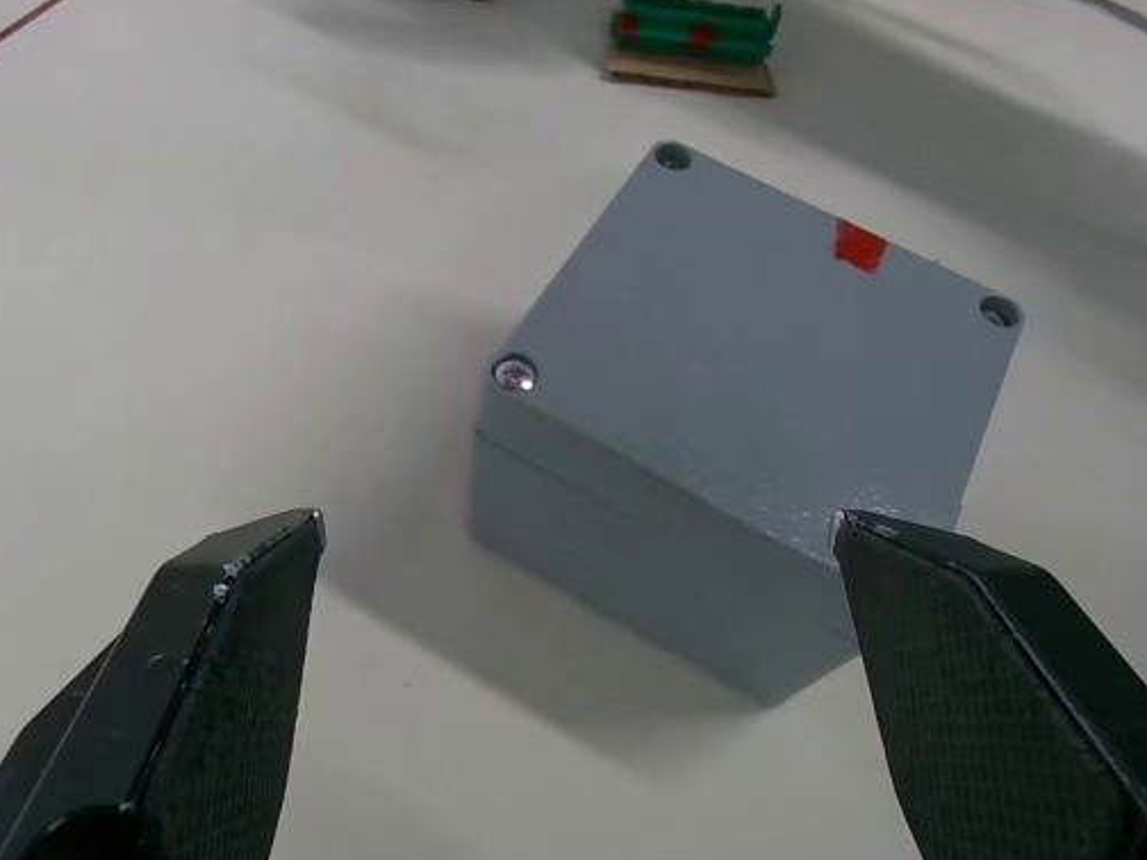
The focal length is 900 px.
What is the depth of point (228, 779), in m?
0.067
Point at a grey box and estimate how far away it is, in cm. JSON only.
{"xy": [729, 383], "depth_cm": 15.0}
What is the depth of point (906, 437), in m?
0.148
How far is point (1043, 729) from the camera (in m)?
0.063
